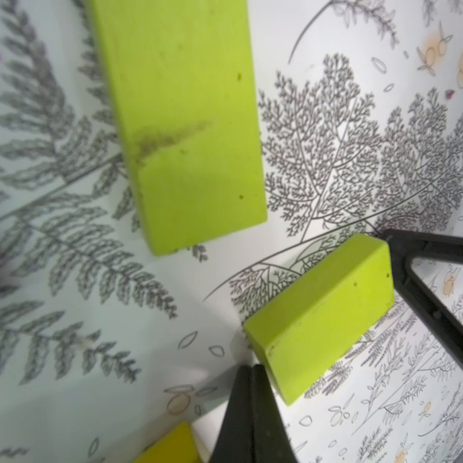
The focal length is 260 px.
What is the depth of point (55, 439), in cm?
6.8
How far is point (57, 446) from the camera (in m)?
0.068
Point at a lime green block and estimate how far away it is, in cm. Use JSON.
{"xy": [175, 49], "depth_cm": 4.9}
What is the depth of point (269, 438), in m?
0.063
